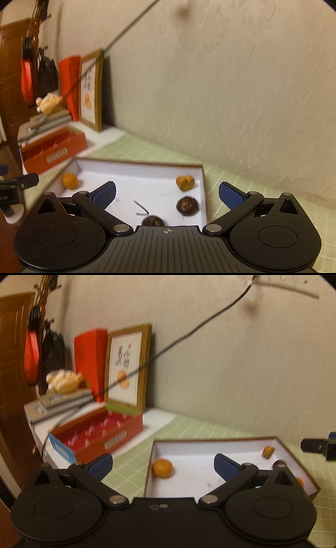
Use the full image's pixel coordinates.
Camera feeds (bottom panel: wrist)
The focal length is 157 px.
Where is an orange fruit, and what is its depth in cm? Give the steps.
Position in the image: (162, 468)
Edge pixels: (161, 458), (163, 478)
Size in pixels = √((163 − 161)² + (478 − 458)²) = 20 px
Physical size ≈ 4.0 cm
Depth = focal length × physical size / size in pixels = 157 × 4.0 / 20 = 31.4 cm
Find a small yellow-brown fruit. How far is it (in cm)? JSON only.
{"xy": [267, 451], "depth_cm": 31.9}
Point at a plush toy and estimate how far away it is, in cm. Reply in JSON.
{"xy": [63, 382], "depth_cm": 62.8}
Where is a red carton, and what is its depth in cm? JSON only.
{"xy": [89, 363], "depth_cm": 67.1}
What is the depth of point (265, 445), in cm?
34.9
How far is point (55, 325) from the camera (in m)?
1.020
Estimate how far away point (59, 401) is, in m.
0.588
